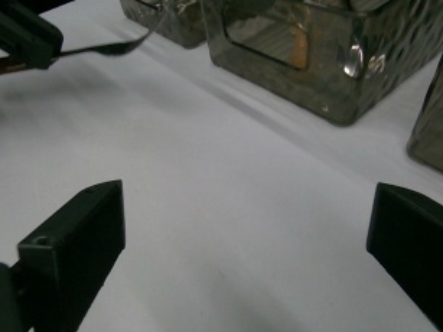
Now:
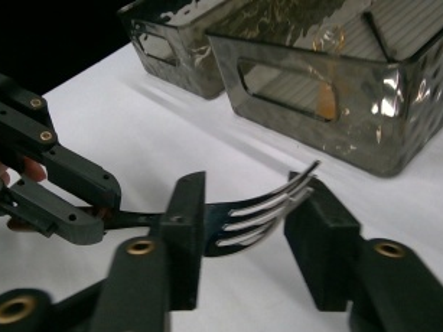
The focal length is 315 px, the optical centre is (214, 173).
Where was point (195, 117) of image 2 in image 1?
[173, 63]
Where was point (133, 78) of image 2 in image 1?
[111, 21]
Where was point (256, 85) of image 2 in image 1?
[236, 33]
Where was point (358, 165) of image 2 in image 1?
[319, 114]
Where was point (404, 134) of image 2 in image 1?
[360, 88]
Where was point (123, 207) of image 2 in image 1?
[97, 137]
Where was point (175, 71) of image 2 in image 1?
[156, 17]
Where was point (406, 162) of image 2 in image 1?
[359, 114]
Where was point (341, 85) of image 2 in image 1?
[314, 35]
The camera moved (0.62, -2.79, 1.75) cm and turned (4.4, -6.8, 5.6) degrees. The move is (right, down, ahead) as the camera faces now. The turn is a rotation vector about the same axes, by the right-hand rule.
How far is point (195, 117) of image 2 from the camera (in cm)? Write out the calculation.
Same point in image 1: (173, 63)
Lens distortion: small
With the camera's turn undone = (173, 63) rotated by (-4.4, 6.8, -5.6) degrees = (202, 93)
Parallax in y = 93 - 117 = -24 px
Pixels from centre = 93 - 173 = -80 px
Depth = (focal length * move down - pixels from centre * move ahead) / parallax = (315 * (-2.79) - (-80) * 1.75) / (-24) = (-878.85 - (-140)) / (-24) = -738.85 / (-24) = 30.8 cm
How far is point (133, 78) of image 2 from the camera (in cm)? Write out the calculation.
Same point in image 1: (111, 21)
Lens distortion: small
With the camera's turn undone = (111, 21) rotated by (-4.4, 6.8, -5.6) degrees = (141, 62)
Parallax in y = 62 - 78 = -16 px
Pixels from centre = 62 - 173 = -111 px
Depth = (focal length * move down - pixels from centre * move ahead) / parallax = (315 * (-2.79) - (-111) * 1.75) / (-16) = (-878.85 - (-194.25)) / (-16) = -684.6 / (-16) = 42.8 cm
